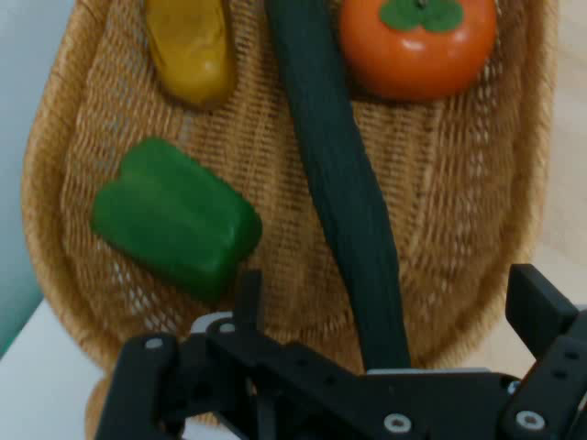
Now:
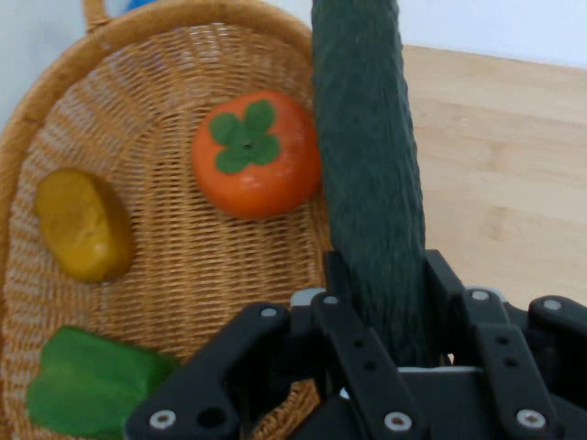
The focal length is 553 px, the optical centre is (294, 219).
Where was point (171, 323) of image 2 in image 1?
[256, 180]
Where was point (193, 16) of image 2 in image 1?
out of view
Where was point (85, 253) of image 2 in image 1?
[194, 67]
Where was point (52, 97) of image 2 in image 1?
out of view
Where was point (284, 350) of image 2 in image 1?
moved
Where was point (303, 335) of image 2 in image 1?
moved
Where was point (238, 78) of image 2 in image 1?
out of view
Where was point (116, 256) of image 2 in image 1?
[225, 84]
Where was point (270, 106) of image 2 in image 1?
out of view
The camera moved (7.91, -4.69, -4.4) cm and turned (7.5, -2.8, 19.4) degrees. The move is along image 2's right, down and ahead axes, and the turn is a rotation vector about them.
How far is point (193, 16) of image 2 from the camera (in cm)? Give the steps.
Match in image 1: out of view, so can't triangulate
Depth by eye ≈ 42.6 cm
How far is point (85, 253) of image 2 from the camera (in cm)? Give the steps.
Match in image 1: (194, 67)
Lens distortion: small
With the camera's turn undone = (194, 67) rotated by (-7.5, 2.8, -19.4) degrees = (192, 178)
Disparity in x = 192 − 85 = 107 px
Pixels from centre = 192 − 294 = -102 px
Depth = (focal length × move right − pixels from centre × move ahead) ÷ disparity = (553 × 7.91 − (-102) × (-4.4)) ÷ 107 = (4374.23 − 448.8) ÷ 107 = 3925.43 ÷ 107 = 36.7 cm
